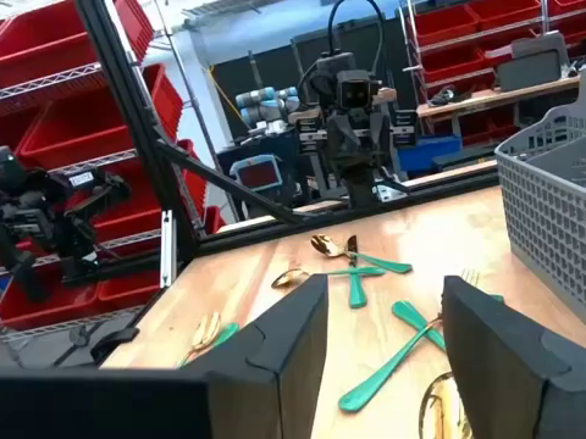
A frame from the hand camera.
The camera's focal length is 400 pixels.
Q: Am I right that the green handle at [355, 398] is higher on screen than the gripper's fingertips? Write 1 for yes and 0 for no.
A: 0
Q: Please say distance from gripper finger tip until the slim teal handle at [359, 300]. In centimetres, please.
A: approx 37.3 cm
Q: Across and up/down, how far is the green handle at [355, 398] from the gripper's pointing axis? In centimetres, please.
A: 0.5 cm left; 19.8 cm down
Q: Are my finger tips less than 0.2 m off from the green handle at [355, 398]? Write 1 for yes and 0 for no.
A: 0
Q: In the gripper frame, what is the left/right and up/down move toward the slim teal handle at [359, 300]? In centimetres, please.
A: 0.2 cm right; 19.9 cm down
